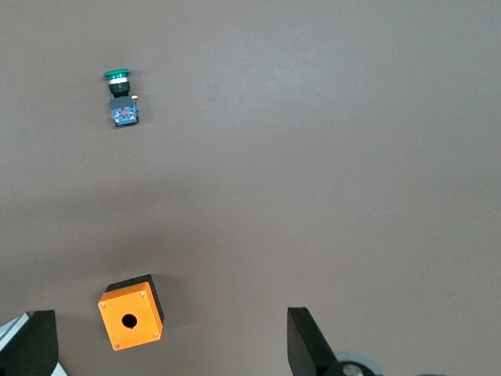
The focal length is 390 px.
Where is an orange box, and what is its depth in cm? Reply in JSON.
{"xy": [129, 303], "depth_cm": 55.7}
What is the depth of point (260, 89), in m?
0.580
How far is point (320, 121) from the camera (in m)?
0.585
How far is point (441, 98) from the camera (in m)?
0.579
